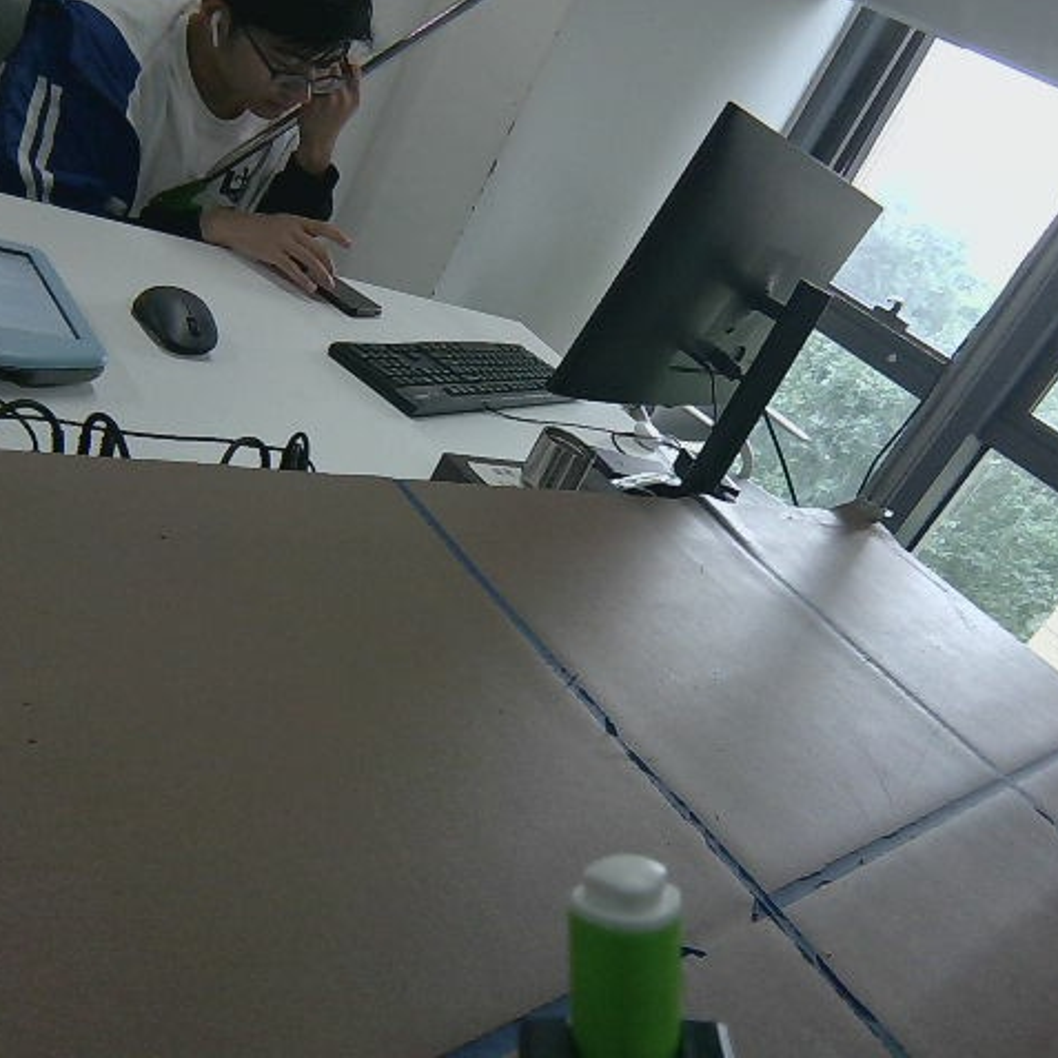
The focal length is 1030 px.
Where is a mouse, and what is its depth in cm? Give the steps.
Position in the image: (176, 322)
Edge pixels: (146, 288), (209, 351)
Apparent size = sqrt((209 - 146)**2 + (351 - 288)**2) = 89 px
Actual size ~ 8.8 cm
Distance = focal length * actual size / apparent size = 1030 * 8.8 / 89 = 101.8 cm
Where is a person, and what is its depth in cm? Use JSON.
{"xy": [176, 127], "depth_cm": 128.5}
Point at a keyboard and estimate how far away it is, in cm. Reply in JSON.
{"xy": [442, 375], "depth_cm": 128.3}
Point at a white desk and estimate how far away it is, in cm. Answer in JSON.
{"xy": [109, 382], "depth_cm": 89.4}
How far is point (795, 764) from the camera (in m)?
0.707
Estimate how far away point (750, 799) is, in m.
0.640
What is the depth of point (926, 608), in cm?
117.3
